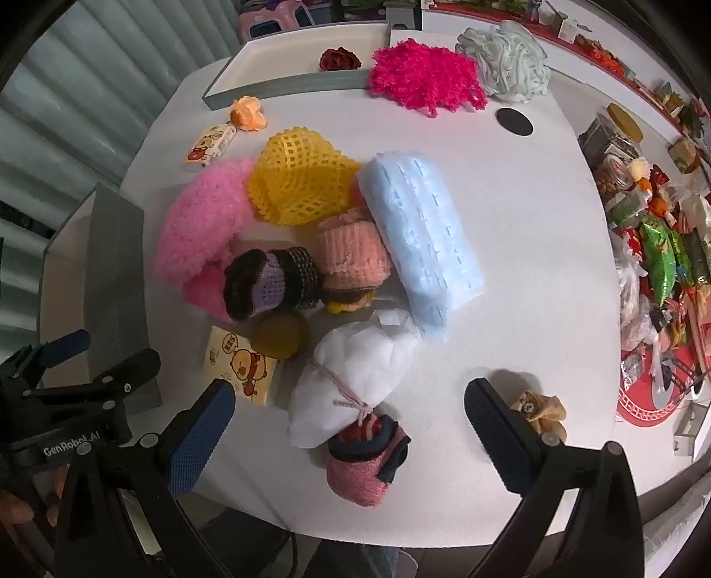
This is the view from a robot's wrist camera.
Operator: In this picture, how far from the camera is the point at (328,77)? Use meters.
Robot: 0.267 meters or so.
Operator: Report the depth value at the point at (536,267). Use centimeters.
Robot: Looks like 21.9 centimeters.
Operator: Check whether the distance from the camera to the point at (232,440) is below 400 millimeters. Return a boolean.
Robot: true
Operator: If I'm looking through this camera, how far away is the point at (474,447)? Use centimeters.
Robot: It's roughly 19.9 centimeters from the lens.
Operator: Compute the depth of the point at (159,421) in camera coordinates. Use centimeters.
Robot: Maybe 24.1 centimeters.
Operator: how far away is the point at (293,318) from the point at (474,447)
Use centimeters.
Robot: Roughly 19.8 centimeters.
